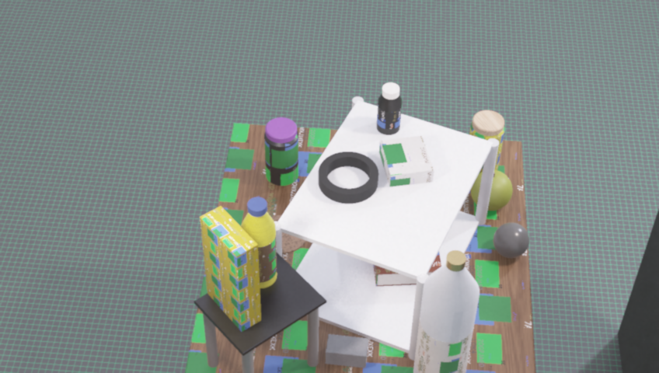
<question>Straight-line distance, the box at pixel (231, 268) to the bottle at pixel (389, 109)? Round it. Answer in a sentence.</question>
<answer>Going straight from the box at pixel (231, 268) to the bottle at pixel (389, 109) covers 0.5m.</answer>
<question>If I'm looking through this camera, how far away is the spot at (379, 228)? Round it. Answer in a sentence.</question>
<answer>From where the picture was taken, the spot at (379, 228) is about 1.9m away.</answer>
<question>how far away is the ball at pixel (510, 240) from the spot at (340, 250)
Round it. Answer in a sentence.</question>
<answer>The spot at (340, 250) and the ball at pixel (510, 240) are 0.4m apart.</answer>
